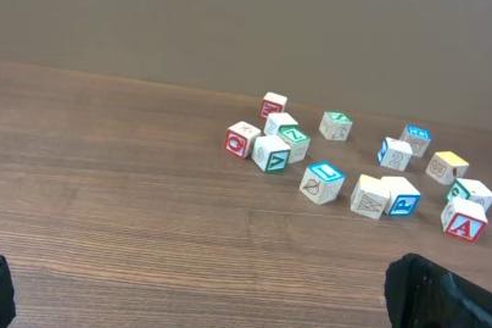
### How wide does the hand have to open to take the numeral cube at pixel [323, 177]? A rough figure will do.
~37 mm

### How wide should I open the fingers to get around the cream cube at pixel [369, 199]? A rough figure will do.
~35 mm

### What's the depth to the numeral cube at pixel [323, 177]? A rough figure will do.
~405 mm

